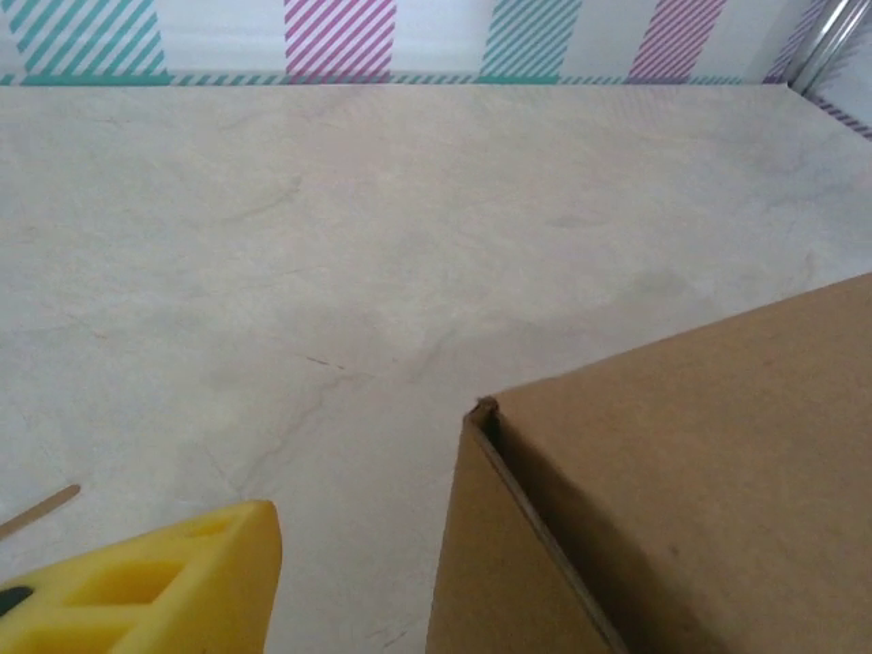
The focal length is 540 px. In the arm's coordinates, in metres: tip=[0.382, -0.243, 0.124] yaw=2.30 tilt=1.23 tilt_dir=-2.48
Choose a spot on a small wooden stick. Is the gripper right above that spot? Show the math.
Small wooden stick: pixel (56, 500)
Spot straight below the gripper: (432, 531)
Error right in the picture ≈ -0.110 m
Error up in the picture ≈ 0.045 m
Picture right, in the arm's axes = (cos(yaw), sin(yaw)) = (cos(2.30), sin(2.30)) = (-0.666, 0.746)
Picture up, in the arm's axes = (-sin(yaw), cos(yaw)) = (-0.746, -0.666)
Move = error right × picture right + error up × picture up = -0.110 × (-0.666, 0.746) + 0.045 × (-0.746, -0.666) = (0.040, -0.112) m
Goal = tip + move = (0.382, -0.243) + (0.040, -0.112) = (0.422, -0.355) m
Length of the move = √(0.040² + (-0.112)²) = 0.119 m
Lined up (within 0.02 m)? 0.119 ≥ 0.02, so no
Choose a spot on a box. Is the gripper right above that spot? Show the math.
Box: pixel (577, 518)
Spot straight below the gripper: (432, 531)
Error right in the picture ≈ 0.013 m
Error up in the picture ≈ -0.009 m (measured in the arm's xy plane; from this camera angle, the point appears above the landing spot)
Picture right, in the arm's axes = (cos(yaw), sin(yaw)) = (cos(2.30), sin(2.30)) = (-0.666, 0.746)
Picture up, in the arm's axes = (-sin(yaw), cos(yaw)) = (-0.746, -0.666)
Move = error right × picture right + error up × picture up = 0.013 × (-0.666, 0.746) + (-0.009) × (-0.746, -0.666) = (-0.002, 0.016) m
Goal = tip + move = (0.382, -0.243) + (-0.002, 0.016) = (0.380, -0.227) m
Length of the move = √((-0.002)² + 0.016²) = 0.016 m
Lined up (within 0.02 m)? 0.016 < 0.02, so yes
